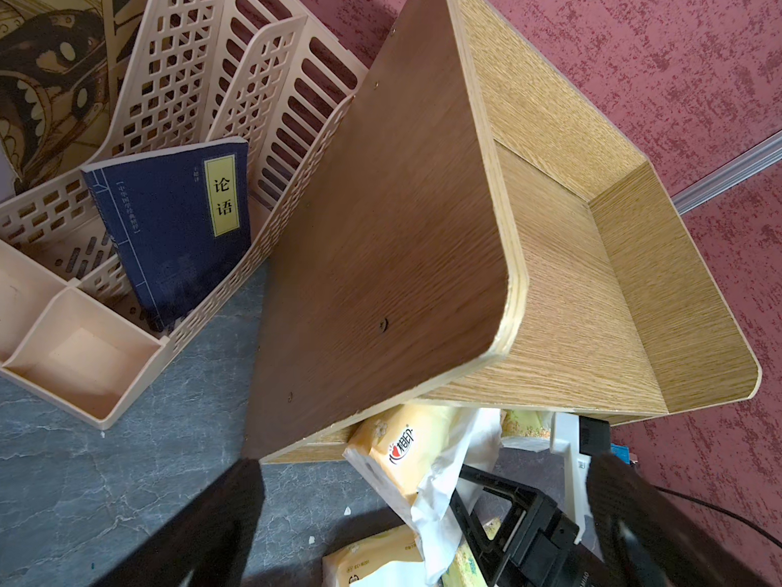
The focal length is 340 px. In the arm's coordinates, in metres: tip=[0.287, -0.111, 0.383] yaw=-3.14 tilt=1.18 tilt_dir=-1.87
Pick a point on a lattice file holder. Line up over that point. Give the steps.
Lattice file holder: pixel (30, 288)
Going straight down, the gripper lands at: (204, 518)
Offset right in the image ~ -0.200 m
Offset up in the image ~ 0.156 m
Image right, in the arm's axes = (cos(yaw), sin(yaw)) = (cos(-3.14), sin(-3.14)) = (-1.000, -0.002)
Image up, in the arm's axes = (-sin(yaw), cos(yaw)) = (0.002, -1.000)
Move = offset right * image right + offset up * image up = -0.200 * (-1.000, -0.002) + 0.156 * (0.002, -1.000) = (0.200, -0.156) m
New position = tip + move = (0.287, -0.111) + (0.200, -0.156) = (0.487, -0.267) m
Distance to move = sqrt(0.200**2 + (-0.156)**2) = 0.254 m
Lined up before moving (within 0.02 m)? 0.254 >= 0.02, so no
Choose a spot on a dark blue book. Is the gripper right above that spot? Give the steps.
Dark blue book: pixel (170, 197)
Going straight down, the gripper lands at: (204, 518)
Offset right in the image ~ -0.127 m
Offset up in the image ~ 0.229 m
Image right, in the arm's axes = (cos(yaw), sin(yaw)) = (cos(-3.14), sin(-3.14)) = (-1.000, -0.002)
Image up, in the arm's axes = (-sin(yaw), cos(yaw)) = (0.002, -1.000)
Move = offset right * image right + offset up * image up = -0.127 * (-1.000, -0.002) + 0.229 * (0.002, -1.000) = (0.127, -0.229) m
New position = tip + move = (0.287, -0.111) + (0.127, -0.229) = (0.414, -0.340) m
Distance to move = sqrt(0.127**2 + (-0.229)**2) = 0.262 m
Lined up (within 0.02 m)? 0.262 >= 0.02, so no
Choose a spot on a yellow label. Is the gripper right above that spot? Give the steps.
Yellow label: pixel (221, 167)
Going straight down, the gripper lands at: (204, 518)
Offset right in the image ~ -0.100 m (measured in the arm's xy plane; from this camera angle, the point appears right of the landing spot)
Offset up in the image ~ 0.271 m
Image right, in the arm's axes = (cos(yaw), sin(yaw)) = (cos(-3.14), sin(-3.14)) = (-1.000, -0.002)
Image up, in the arm's axes = (-sin(yaw), cos(yaw)) = (0.002, -1.000)
Move = offset right * image right + offset up * image up = -0.100 * (-1.000, -0.002) + 0.271 * (0.002, -1.000) = (0.101, -0.271) m
New position = tip + move = (0.287, -0.111) + (0.101, -0.271) = (0.388, -0.382) m
Distance to move = sqrt(0.101**2 + (-0.271)**2) = 0.289 m
Lined up (within 0.02 m)? 0.289 >= 0.02, so no
